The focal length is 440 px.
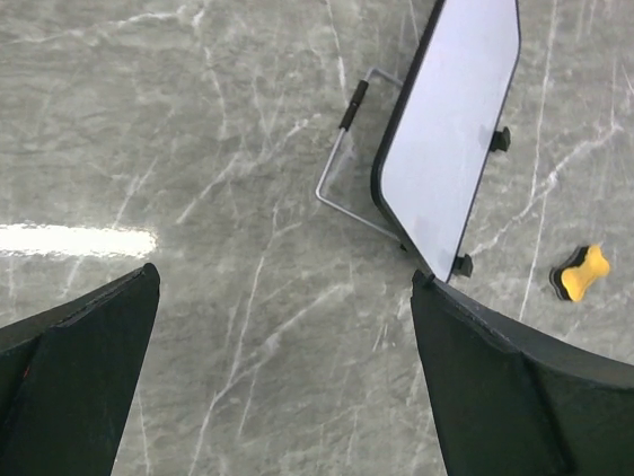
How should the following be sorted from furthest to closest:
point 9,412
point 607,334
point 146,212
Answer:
point 607,334, point 146,212, point 9,412

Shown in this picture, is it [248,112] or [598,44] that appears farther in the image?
[598,44]

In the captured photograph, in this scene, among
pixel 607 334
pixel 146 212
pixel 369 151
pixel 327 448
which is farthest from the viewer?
pixel 607 334

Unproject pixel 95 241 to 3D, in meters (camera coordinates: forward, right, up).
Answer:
(0.340, -0.175, -0.003)

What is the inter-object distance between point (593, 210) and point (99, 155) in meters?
0.551

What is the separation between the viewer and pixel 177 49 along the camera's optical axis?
37.7cm

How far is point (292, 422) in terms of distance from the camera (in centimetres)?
38.5

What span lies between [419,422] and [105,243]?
0.329 metres

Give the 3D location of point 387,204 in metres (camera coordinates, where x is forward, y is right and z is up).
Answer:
(0.278, 0.044, 0.021)

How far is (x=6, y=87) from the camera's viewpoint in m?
0.326

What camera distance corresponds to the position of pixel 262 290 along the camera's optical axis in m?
0.385

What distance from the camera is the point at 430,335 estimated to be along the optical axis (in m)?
0.131

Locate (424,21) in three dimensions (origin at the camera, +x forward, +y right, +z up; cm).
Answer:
(47.8, 11.7, 23.5)

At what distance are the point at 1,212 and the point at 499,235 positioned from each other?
46.6cm

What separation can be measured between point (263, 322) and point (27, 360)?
12.26 inches

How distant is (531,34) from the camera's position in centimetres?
53.6

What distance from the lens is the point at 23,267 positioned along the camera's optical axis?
32.0 centimetres

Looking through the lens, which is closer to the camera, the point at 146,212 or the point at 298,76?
the point at 146,212

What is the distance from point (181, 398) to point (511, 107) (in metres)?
0.464

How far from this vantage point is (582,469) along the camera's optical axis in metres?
0.066

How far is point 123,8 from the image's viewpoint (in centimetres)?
36.3

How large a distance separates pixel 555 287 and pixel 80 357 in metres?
0.527

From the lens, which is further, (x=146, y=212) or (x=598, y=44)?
(x=598, y=44)
